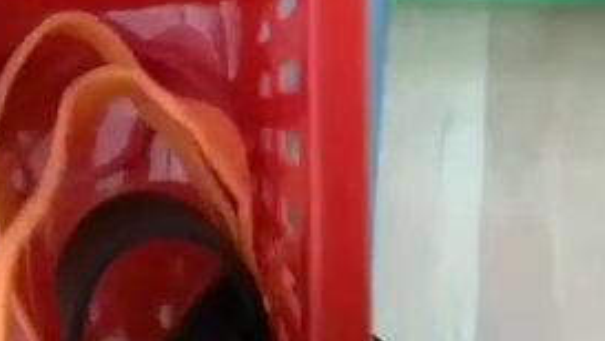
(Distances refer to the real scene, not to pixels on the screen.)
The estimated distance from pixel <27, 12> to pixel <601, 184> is 20 cm.
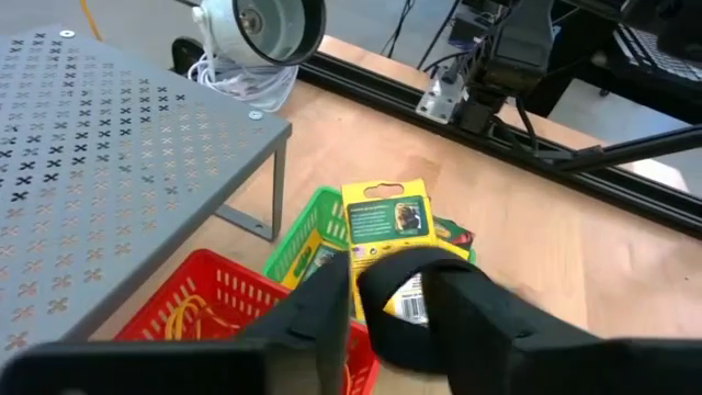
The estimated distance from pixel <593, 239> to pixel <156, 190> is 48 cm.
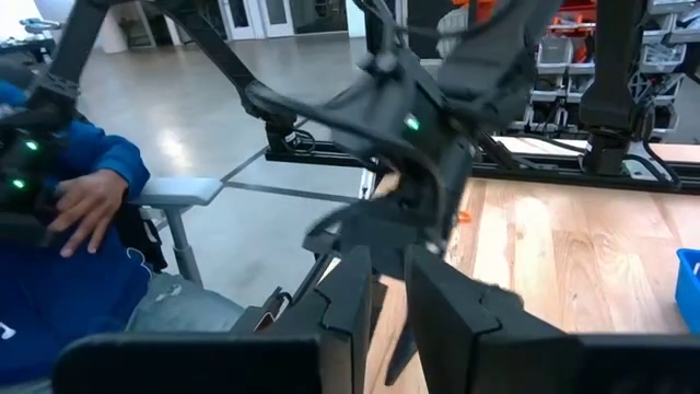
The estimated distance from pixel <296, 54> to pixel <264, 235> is 399 cm.
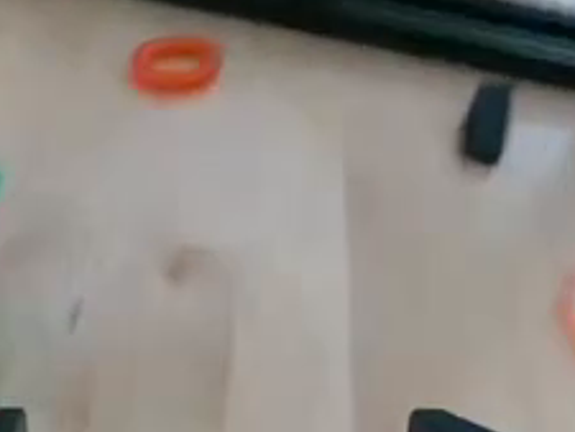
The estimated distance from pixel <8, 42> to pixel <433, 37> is 25 cm.
